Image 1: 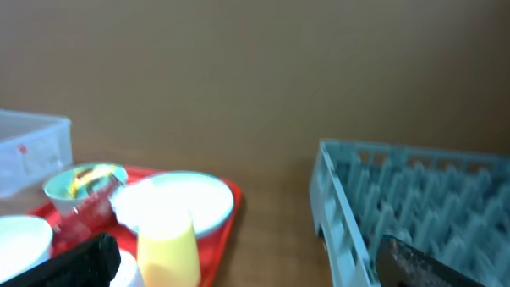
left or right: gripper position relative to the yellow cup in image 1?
right
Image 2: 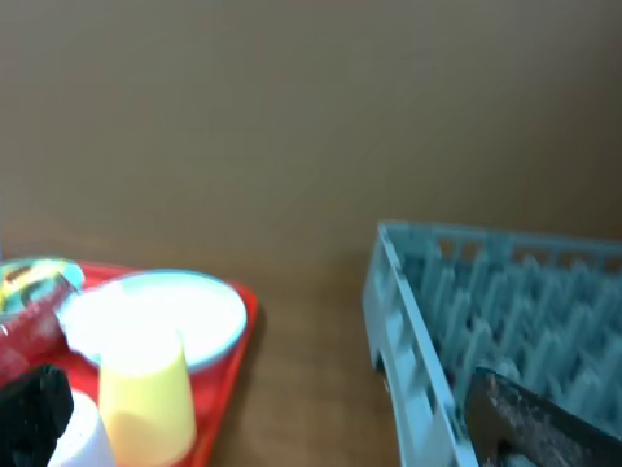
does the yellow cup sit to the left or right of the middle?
left
